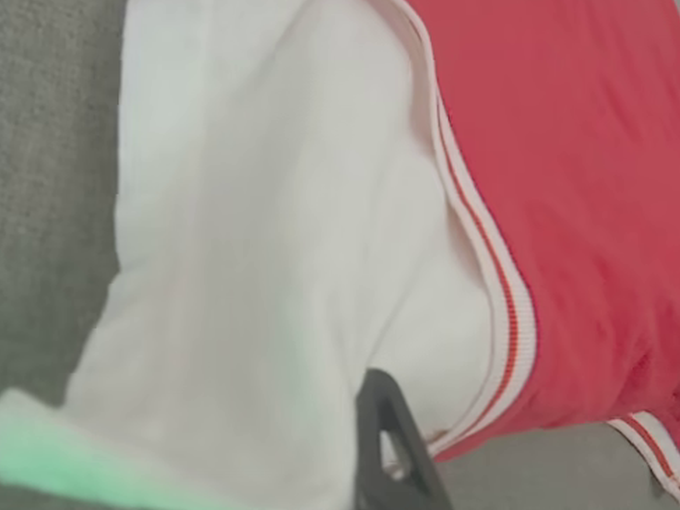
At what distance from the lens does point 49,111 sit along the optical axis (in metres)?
0.15

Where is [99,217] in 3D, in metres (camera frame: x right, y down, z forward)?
(-0.053, -0.008, 0.154)

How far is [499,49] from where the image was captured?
24.2 cm

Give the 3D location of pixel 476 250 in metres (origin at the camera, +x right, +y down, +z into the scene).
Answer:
(0.033, -0.001, 0.167)

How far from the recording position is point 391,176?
16.2 cm

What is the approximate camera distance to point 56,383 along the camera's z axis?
0.14 meters

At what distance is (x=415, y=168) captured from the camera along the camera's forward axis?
16.8cm

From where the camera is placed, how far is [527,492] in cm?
24.4

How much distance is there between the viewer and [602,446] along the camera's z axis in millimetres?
286

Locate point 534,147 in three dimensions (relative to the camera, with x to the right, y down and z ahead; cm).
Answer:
(6.6, -3.7, 23.5)

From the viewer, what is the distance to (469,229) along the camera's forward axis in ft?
0.55

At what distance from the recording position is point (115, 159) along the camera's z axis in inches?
6.23

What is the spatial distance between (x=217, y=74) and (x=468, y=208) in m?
0.07
